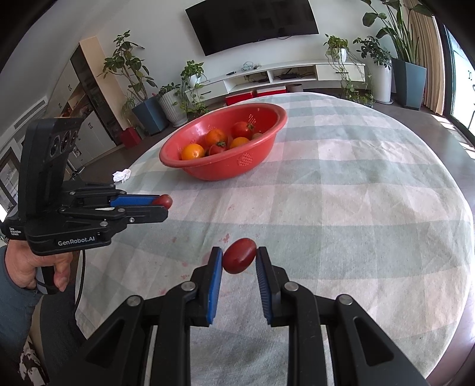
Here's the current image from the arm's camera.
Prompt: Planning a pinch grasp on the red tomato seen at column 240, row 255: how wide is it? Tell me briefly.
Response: It's about 1.9cm across.

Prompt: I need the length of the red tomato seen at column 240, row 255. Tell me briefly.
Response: Roughly 2.8cm.

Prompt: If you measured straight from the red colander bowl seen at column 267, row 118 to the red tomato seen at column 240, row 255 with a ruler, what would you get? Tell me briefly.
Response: 23.5cm or so.

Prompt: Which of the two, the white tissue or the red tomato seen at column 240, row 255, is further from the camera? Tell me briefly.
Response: That would be the white tissue.

